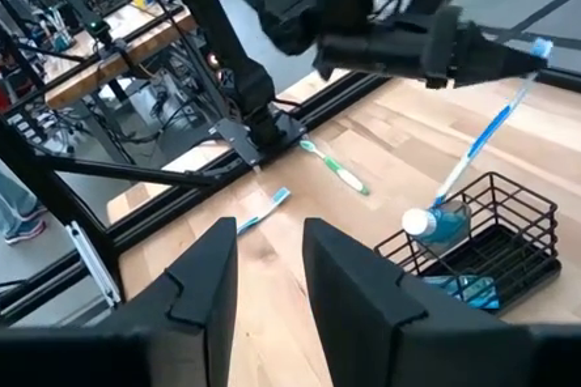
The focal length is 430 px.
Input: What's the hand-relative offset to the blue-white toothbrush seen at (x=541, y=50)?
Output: 27.2 cm right, 1.7 cm up and 30.6 cm forward from the fingertips.
